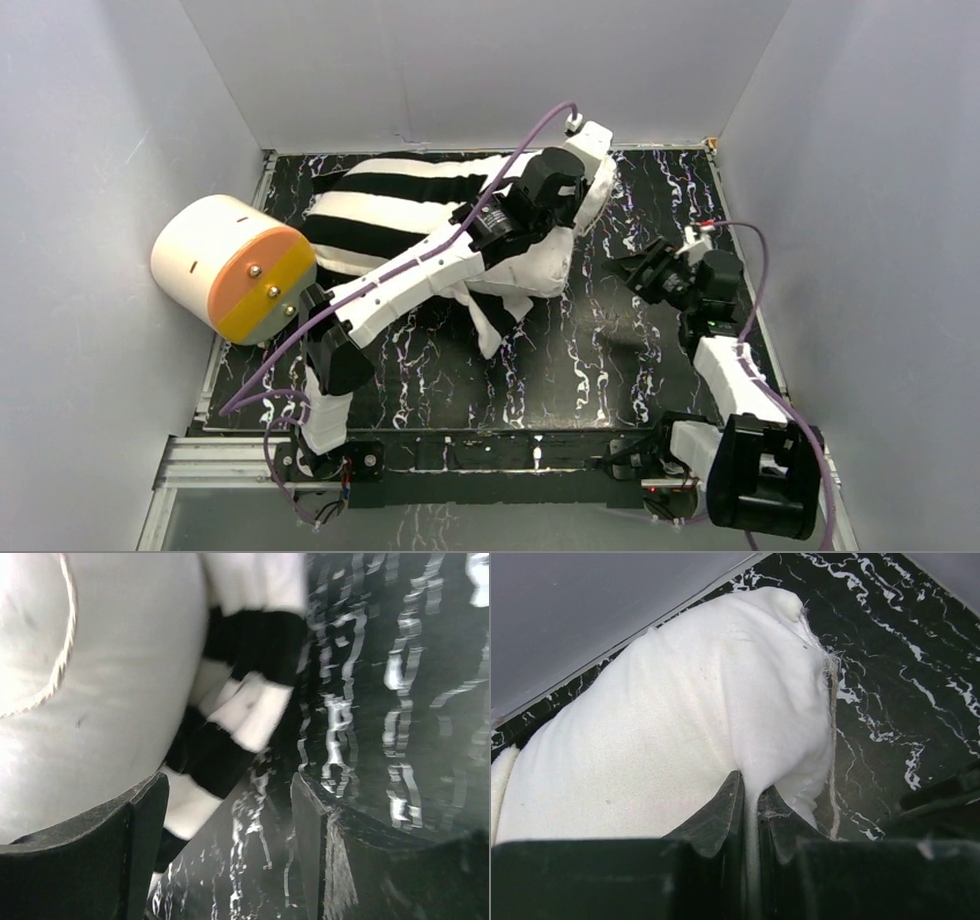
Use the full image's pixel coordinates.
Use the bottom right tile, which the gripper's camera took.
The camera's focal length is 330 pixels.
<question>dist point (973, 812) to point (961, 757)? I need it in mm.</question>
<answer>Around 245 mm, point to point.</answer>
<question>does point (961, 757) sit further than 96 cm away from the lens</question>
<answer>No.</answer>
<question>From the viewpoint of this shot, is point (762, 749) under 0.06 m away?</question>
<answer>No.</answer>
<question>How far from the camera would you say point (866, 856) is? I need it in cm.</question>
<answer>It's 3.1 cm away.</answer>
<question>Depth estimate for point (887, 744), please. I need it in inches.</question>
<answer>Depth: 17.1 in.</answer>
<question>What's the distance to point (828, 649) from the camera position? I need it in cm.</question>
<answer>Estimated at 49.5 cm.</answer>
